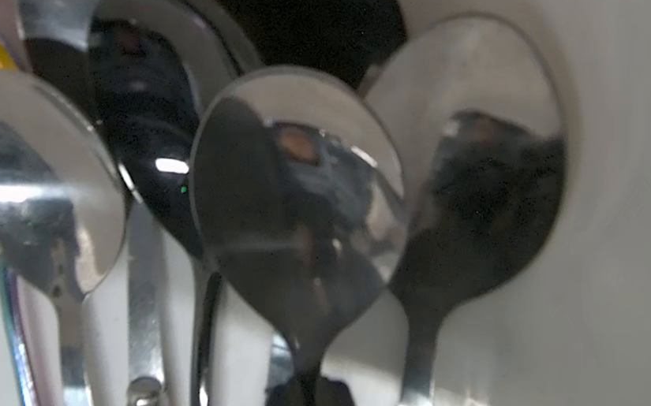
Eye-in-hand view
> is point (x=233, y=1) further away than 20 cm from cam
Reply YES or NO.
NO
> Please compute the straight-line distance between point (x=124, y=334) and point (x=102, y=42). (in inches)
About 2.6 in, straight-line.
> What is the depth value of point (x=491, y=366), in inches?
I'd estimate 4.3 in.
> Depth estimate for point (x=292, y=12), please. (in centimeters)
Depth: 8.8 cm.
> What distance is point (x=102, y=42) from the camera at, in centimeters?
8.6 cm.
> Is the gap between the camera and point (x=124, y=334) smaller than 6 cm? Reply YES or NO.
NO
